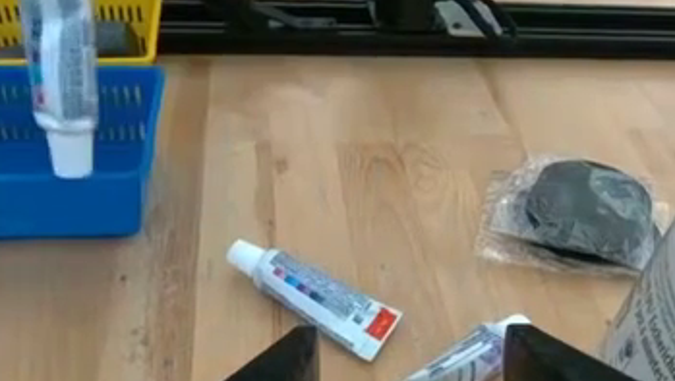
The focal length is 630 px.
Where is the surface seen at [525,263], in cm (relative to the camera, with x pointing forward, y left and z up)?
(38.1, -11.6, -4.6)

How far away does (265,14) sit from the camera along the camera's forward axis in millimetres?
544

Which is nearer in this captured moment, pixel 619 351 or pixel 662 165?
pixel 619 351

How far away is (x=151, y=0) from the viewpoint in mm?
502

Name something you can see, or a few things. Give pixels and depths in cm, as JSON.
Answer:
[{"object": "small white tube", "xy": [58, 47], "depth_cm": 23.2}]

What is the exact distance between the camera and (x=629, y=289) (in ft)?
1.225

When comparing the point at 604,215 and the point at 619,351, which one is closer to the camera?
the point at 619,351

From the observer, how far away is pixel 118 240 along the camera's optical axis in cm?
37.6

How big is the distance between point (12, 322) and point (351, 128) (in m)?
0.266

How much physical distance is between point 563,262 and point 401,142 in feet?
0.497

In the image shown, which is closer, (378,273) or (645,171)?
(378,273)

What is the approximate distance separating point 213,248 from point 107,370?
97mm

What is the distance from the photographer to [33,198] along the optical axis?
0.339 metres

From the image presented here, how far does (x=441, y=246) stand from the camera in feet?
1.281

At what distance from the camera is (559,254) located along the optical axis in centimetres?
38.6

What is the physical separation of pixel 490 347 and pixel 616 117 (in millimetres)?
296

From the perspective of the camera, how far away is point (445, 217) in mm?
411

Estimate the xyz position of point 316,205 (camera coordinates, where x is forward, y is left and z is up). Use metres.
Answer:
(0.412, 0.014, -0.011)
